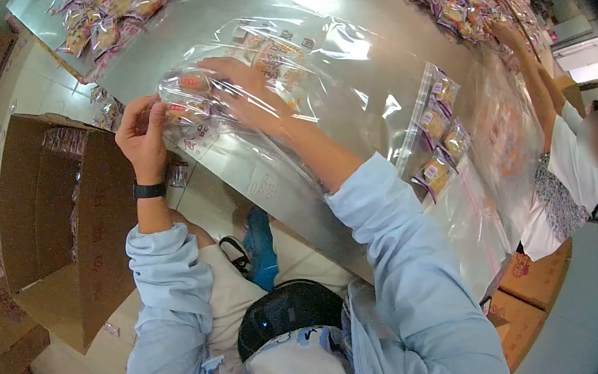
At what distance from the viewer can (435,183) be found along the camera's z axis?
0.41 m

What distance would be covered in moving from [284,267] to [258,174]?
0.21 m

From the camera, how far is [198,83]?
28.3 cm

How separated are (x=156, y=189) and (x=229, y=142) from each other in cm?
13.4

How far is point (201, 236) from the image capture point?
0.44m

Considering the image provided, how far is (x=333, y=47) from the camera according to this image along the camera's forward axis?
1.249ft

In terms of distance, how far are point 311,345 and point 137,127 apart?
37.8cm

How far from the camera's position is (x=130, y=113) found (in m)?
0.25

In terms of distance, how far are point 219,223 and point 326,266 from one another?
0.66m

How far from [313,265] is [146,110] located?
0.39m

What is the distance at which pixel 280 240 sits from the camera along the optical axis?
1.516ft

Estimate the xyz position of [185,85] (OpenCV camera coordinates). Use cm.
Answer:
(-15.2, -14.2, 27.9)

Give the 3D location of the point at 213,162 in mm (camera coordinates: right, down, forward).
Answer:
(-132, -38, 351)

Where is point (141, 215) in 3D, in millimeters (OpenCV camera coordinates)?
(-238, 41, 302)

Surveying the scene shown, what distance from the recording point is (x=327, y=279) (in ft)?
1.45

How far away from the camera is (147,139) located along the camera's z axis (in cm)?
26.8

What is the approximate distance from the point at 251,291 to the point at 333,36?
0.52 meters

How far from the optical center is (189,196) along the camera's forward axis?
0.92m
